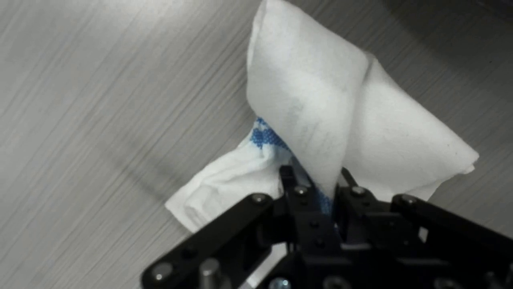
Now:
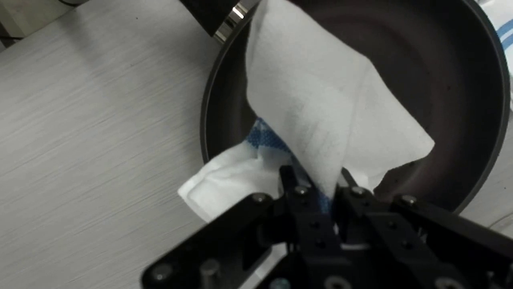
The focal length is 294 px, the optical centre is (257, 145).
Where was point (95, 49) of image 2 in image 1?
out of view
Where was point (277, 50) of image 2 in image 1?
moved
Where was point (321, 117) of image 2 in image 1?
moved
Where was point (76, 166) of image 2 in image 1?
[57, 58]
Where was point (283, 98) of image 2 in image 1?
moved
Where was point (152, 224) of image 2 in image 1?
[237, 137]
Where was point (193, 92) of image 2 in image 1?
out of view
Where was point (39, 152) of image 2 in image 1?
out of view
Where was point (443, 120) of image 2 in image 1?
out of view
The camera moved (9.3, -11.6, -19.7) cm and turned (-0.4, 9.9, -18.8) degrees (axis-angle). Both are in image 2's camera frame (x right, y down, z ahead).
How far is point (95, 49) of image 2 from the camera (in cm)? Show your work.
In image 1: out of view, so can't triangulate
Estimated depth ≈ 31.6 cm
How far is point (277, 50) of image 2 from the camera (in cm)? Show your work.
In image 1: it moved, so can't triangulate
Estimated depth ≈ 14.5 cm
